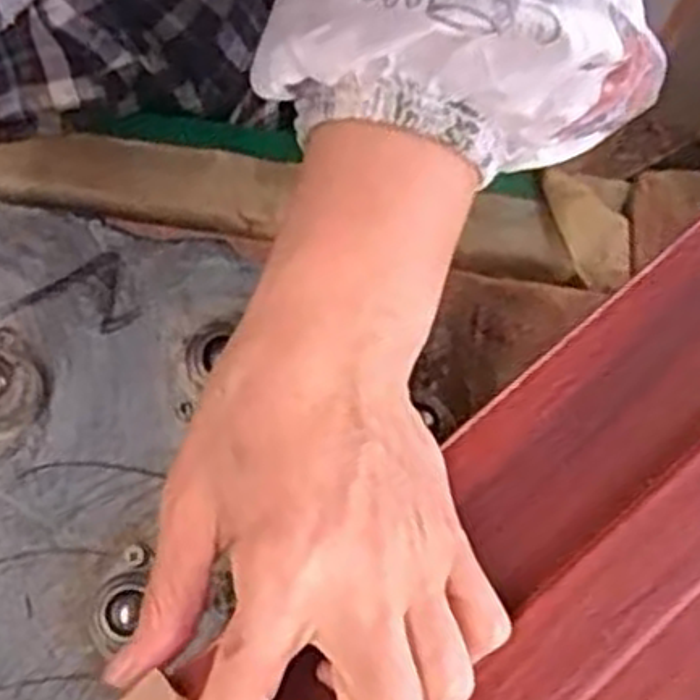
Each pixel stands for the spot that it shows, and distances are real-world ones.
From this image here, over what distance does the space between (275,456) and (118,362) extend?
120 mm

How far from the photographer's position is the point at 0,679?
34.7 centimetres

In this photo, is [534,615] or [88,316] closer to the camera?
[534,615]

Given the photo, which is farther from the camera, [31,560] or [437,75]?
[31,560]

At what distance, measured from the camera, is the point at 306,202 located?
314 millimetres

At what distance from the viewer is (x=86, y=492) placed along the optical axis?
1.200 feet

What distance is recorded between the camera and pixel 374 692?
10.72 inches

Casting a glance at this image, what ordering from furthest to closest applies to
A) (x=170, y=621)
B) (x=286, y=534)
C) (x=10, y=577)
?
1. (x=10, y=577)
2. (x=170, y=621)
3. (x=286, y=534)

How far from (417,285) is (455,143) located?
41 millimetres

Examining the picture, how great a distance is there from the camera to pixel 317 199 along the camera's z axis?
1.021ft

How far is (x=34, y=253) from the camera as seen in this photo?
1.286 ft

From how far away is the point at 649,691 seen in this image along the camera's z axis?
319 mm

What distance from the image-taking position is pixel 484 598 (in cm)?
30.0

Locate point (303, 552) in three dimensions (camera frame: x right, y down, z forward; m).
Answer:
(-0.012, 0.051, 0.272)

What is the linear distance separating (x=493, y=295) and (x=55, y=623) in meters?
0.190

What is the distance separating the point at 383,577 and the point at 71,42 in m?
0.226

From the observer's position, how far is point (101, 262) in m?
0.392

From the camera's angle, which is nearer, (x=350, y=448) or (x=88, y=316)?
(x=350, y=448)

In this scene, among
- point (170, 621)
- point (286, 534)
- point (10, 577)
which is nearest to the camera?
point (286, 534)

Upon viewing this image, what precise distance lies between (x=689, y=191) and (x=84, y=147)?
0.227m

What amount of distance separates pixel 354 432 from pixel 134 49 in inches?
7.29

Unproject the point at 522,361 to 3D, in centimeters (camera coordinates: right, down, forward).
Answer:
(6.0, 0.4, 38.3)

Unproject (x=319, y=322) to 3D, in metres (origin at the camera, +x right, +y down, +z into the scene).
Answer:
(-0.009, -0.007, 0.302)
